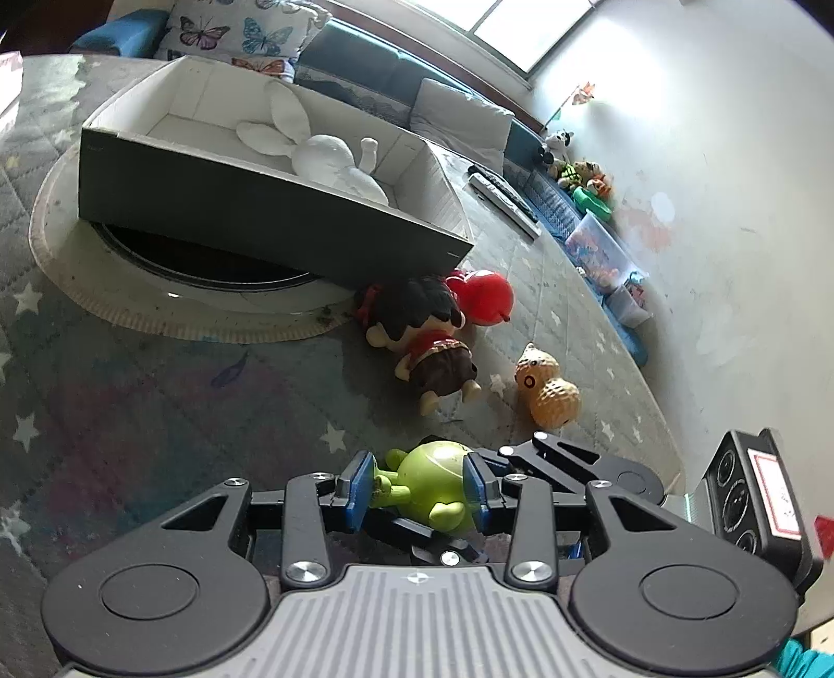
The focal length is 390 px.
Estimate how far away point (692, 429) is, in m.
1.582
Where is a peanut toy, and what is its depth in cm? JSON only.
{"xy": [548, 389], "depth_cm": 29.2}
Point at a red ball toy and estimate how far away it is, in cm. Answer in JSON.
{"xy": [488, 298], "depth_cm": 30.7}
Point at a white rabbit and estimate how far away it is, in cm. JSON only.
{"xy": [323, 157], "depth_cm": 27.4}
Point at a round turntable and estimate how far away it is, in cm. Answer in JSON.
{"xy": [157, 292], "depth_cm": 17.7}
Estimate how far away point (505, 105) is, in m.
2.194
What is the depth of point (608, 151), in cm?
192.7
